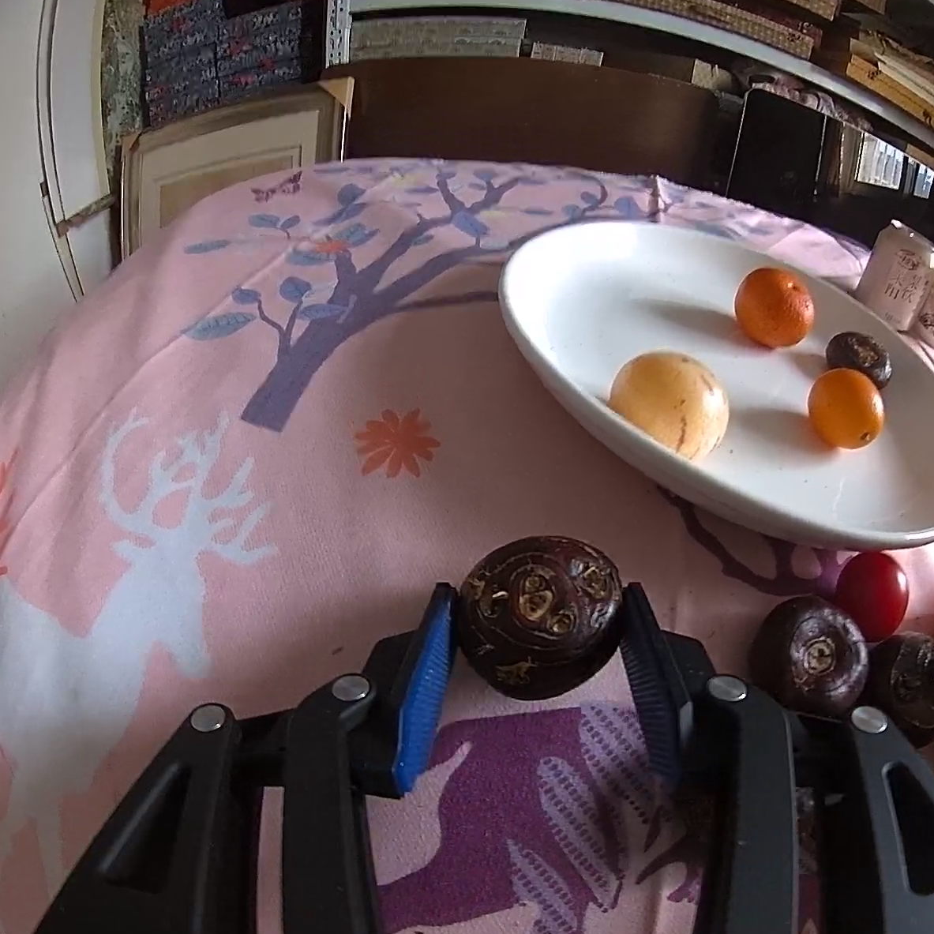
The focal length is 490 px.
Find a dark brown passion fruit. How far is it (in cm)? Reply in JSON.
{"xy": [541, 601], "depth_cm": 10.7}
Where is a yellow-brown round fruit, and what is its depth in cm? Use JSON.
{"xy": [668, 394], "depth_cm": 15.2}
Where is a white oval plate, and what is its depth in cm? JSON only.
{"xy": [593, 294], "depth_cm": 24.9}
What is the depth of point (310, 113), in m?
0.74
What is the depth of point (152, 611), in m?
0.11
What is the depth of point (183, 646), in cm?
11.1
